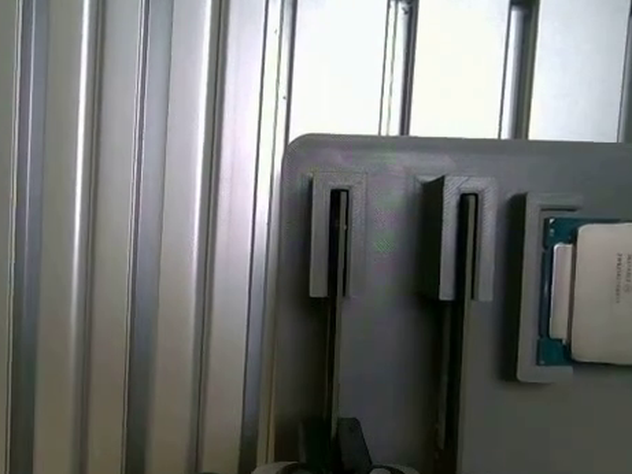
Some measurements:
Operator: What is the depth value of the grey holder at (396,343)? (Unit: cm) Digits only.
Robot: 17.3
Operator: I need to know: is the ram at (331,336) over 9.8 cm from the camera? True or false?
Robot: true
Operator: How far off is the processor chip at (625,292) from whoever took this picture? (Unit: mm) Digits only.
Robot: 163
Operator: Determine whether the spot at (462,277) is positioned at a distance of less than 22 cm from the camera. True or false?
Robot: true
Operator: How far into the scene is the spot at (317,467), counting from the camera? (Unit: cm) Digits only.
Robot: 11.3
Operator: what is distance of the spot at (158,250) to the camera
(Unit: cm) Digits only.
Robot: 17.8
